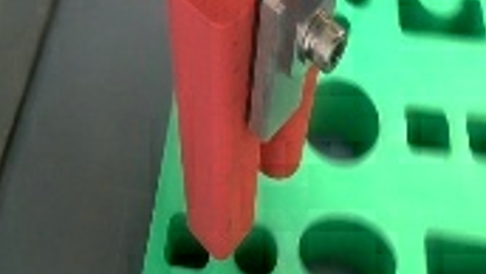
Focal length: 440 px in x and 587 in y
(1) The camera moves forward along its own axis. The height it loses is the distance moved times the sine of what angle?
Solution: About 55 deg
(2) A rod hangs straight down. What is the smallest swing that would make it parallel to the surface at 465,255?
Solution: About 5 deg
